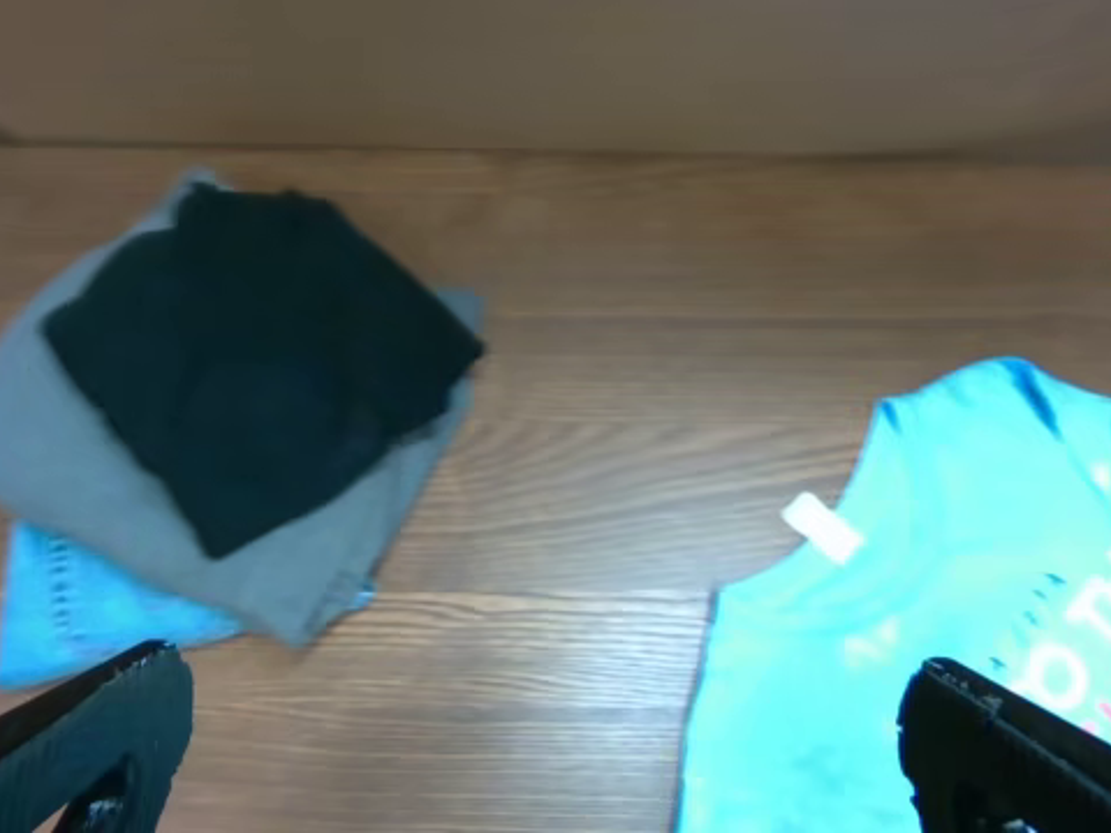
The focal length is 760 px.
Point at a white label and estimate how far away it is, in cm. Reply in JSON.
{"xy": [808, 517], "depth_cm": 52.0}
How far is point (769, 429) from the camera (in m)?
0.547
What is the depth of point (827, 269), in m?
0.605
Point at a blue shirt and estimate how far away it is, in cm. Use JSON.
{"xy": [1054, 524], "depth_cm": 52.3}
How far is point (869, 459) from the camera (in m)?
0.539
